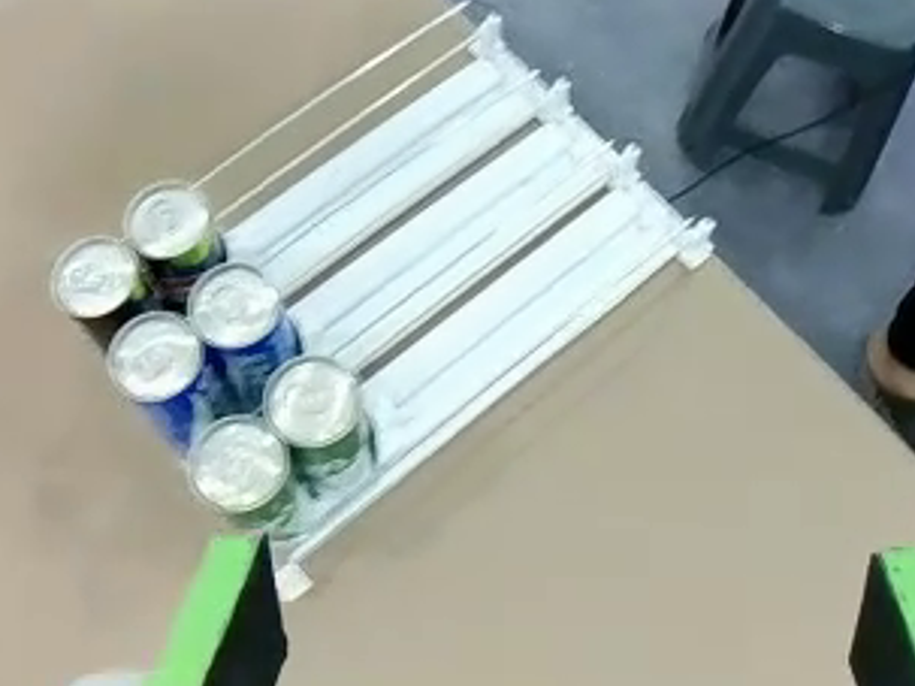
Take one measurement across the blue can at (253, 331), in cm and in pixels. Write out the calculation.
Actual size ≈ 4.9 cm
Edges: (207, 354), (286, 316)
Apparent size = sqrt((286 - 207)^2 + (354 - 316)^2) = 88 px
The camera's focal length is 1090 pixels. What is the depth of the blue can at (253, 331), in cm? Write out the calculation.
Distance = focal length * actual size / apparent size = 1090 * 4.9 / 88 = 60.7 cm
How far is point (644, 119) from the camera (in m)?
1.864
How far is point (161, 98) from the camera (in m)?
0.794
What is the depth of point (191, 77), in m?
0.804
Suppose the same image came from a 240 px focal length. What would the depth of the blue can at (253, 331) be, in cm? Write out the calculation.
Distance = focal length * actual size / apparent size = 240 * 4.9 / 88 = 13.4 cm
